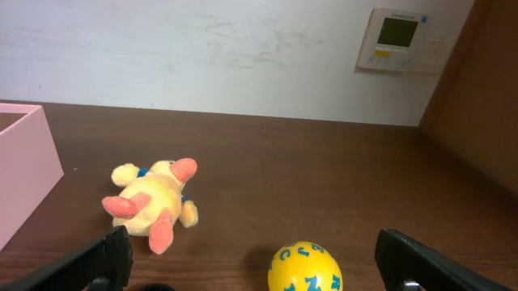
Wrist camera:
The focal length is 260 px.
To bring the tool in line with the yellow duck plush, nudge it left.
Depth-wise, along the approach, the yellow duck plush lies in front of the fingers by 14.3 cm.
